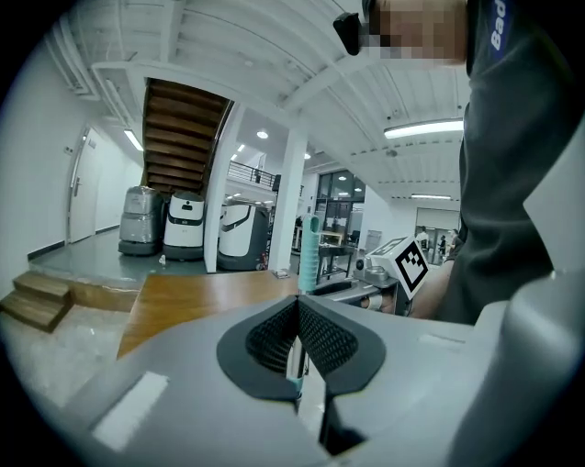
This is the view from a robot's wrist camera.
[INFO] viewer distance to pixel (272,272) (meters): 1.04
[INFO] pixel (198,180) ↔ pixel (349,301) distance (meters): 3.23
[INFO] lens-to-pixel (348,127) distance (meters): 1.83
